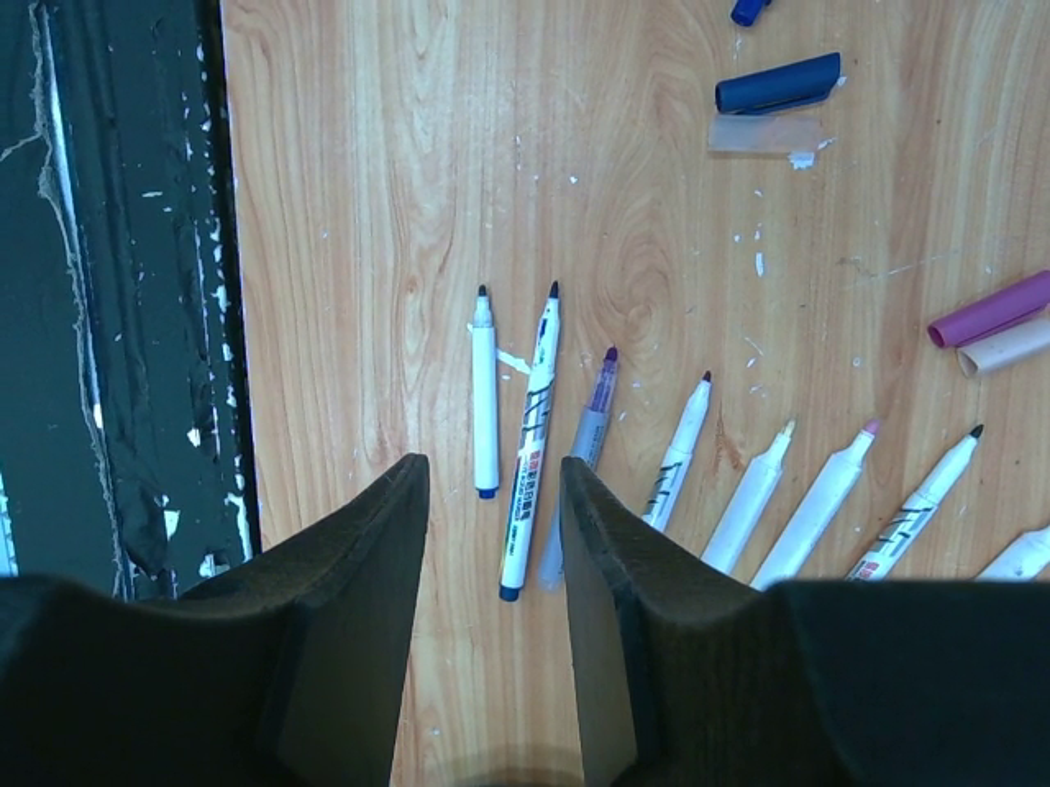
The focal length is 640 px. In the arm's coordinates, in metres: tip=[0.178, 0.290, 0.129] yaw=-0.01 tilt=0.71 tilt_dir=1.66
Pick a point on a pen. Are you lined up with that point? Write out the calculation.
Pen: pixel (542, 377)
Spot straight below the gripper: (526, 394)
Offset right in the picture ≈ 0.007 m
Offset up in the picture ≈ 0.007 m
Picture right, in the arm's axes = (cos(yaw), sin(yaw)) = (cos(-0.01), sin(-0.01)) = (1.000, -0.010)
Picture up, in the arm's axes = (-sin(yaw), cos(yaw)) = (0.010, 1.000)
Move = offset right * picture right + offset up * picture up = 0.007 * (1.000, -0.010) + 0.007 * (0.010, 1.000) = (0.007, 0.007) m
Target = tip + move = (0.178, 0.290) + (0.007, 0.007) = (0.185, 0.297) m
Length of the move = sqrt(0.007^2 + 0.007^2) = 0.010 m
Lined up (within 0.02 m)? 0.010 < 0.02, so yes
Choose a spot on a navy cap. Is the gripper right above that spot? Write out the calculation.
Navy cap: pixel (804, 82)
Spot straight below the gripper: (526, 394)
Offset right in the picture ≈ 0.098 m
Offset up in the picture ≈ 0.114 m
Picture right, in the arm's axes = (cos(yaw), sin(yaw)) = (cos(-0.01), sin(-0.01)) = (1.000, -0.010)
Picture up, in the arm's axes = (-sin(yaw), cos(yaw)) = (0.010, 1.000)
Move = offset right * picture right + offset up * picture up = 0.098 * (1.000, -0.010) + 0.114 * (0.010, 1.000) = (0.099, 0.113) m
Target = tip + move = (0.178, 0.290) + (0.099, 0.113) = (0.277, 0.403) m
Length of the move = sqrt(0.099^2 + 0.113^2) = 0.150 m
Lined up (within 0.02 m)? 0.150 >= 0.02, so no
